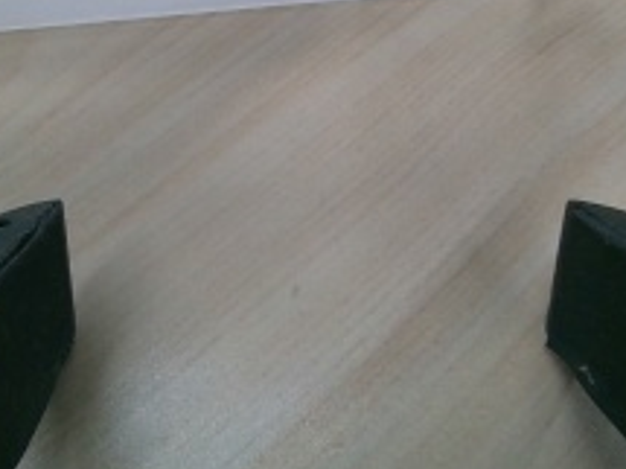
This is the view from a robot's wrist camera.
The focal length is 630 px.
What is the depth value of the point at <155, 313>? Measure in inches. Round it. 4
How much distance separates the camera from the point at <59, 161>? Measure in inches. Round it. 5
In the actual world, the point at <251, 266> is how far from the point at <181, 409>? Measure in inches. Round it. 1
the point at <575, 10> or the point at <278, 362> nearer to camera point at <278, 362>
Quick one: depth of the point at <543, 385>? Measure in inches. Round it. 4
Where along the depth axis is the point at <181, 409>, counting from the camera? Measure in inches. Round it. 4
